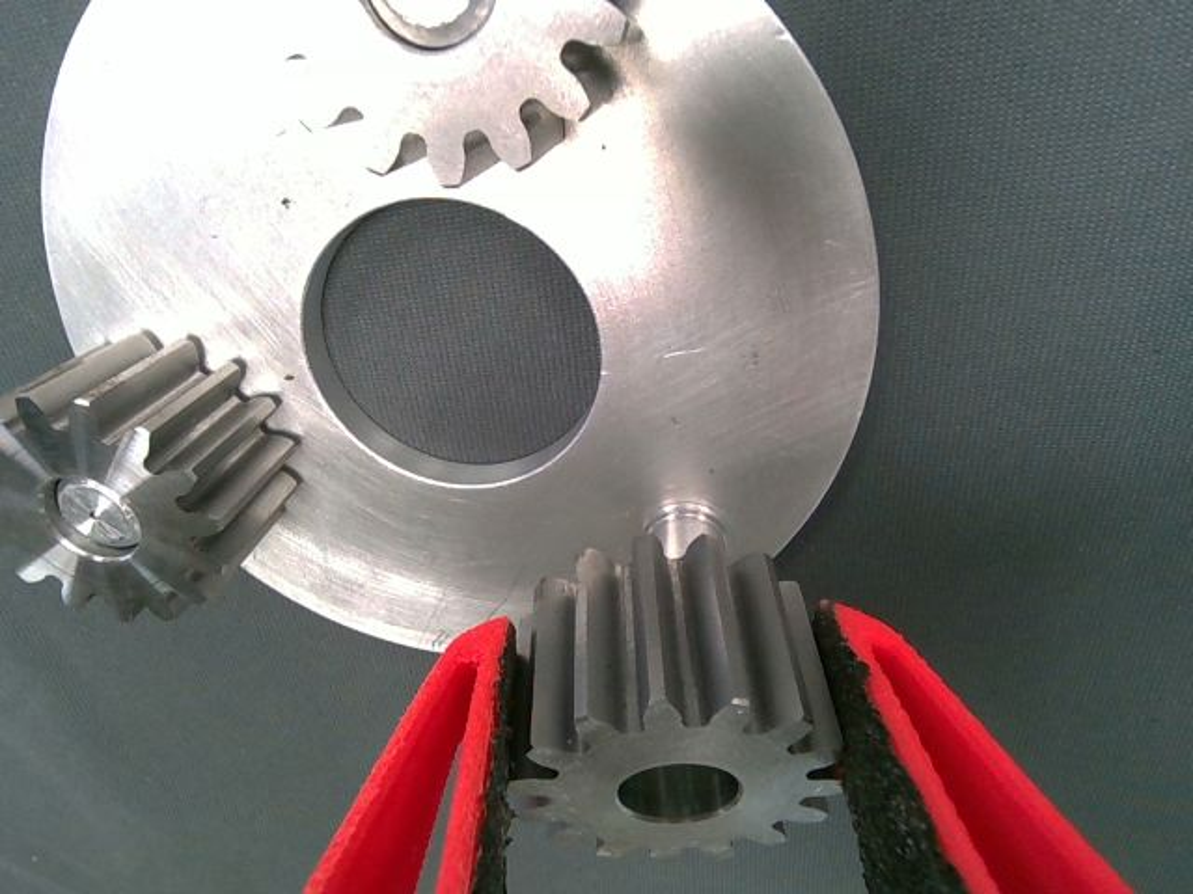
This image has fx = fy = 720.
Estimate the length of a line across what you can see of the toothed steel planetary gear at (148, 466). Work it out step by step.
Real span ≈ 4.2 cm
Edges: (148, 336), (148, 608)
Apparent span = 608 - 336 = 272 px
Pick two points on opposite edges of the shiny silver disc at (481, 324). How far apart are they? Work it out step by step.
Real span ≈ 12.7 cm
Edges: (66, 324), (875, 324)
Apparent span = 875 - 66 = 809 px
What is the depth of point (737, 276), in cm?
10.6
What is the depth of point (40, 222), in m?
0.112
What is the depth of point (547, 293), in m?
0.115
